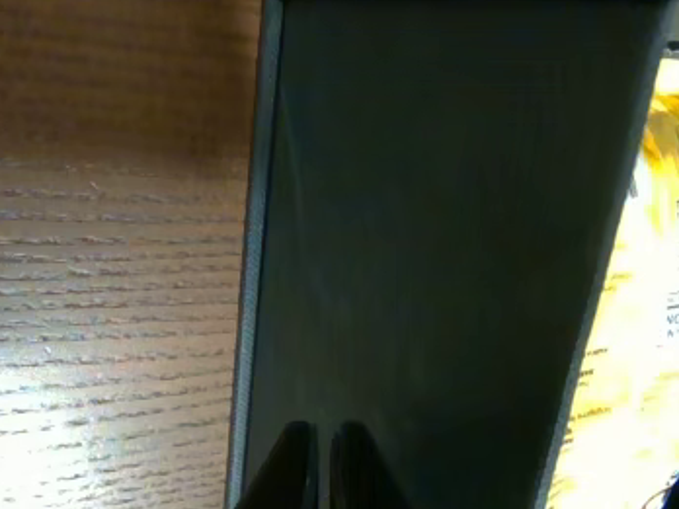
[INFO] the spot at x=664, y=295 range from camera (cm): 13.6
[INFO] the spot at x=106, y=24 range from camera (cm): 10.6
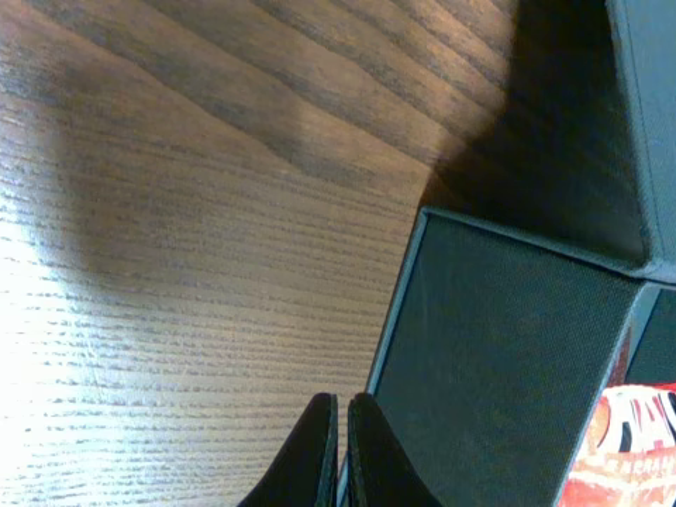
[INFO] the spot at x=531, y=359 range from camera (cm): 13.6
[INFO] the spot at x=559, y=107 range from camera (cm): 19.2
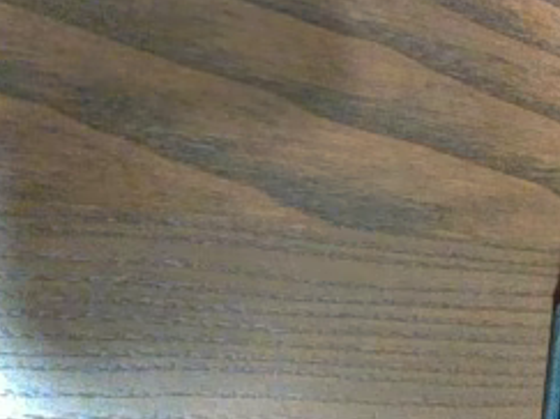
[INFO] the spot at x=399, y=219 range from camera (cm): 15.8
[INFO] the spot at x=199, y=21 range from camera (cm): 14.2
